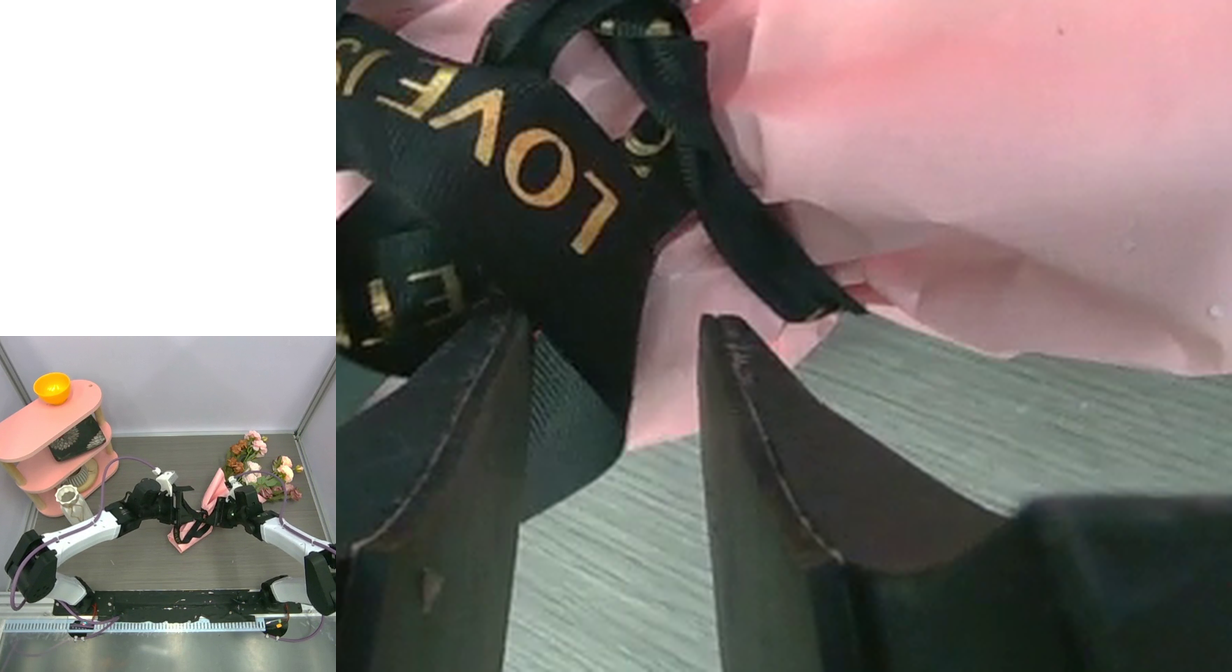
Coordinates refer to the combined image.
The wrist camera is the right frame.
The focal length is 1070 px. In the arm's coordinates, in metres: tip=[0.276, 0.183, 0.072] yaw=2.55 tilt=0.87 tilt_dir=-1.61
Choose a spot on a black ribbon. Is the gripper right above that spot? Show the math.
Black ribbon: pixel (520, 170)
Where the gripper would land: (609, 338)
Gap right in the picture ≈ -0.005 m
Gap up in the picture ≈ 0.024 m
Picture right, in the arm's axes = (cos(yaw), sin(yaw)) = (cos(2.55), sin(2.55)) = (-0.830, 0.558)
Picture up, in the arm's axes = (-sin(yaw), cos(yaw)) = (-0.558, -0.830)
Move = gap right * picture right + gap up * picture up = -0.005 * (-0.830, 0.558) + 0.024 * (-0.558, -0.830) = (-0.009, -0.023) m
Target = tip + move = (0.276, 0.183) + (-0.009, -0.023) = (0.267, 0.160) m
Distance to move = sqrt((-0.009)^2 + (-0.023)^2) = 0.025 m
Lined up (within 0.02 m)? 0.025 >= 0.02, so no
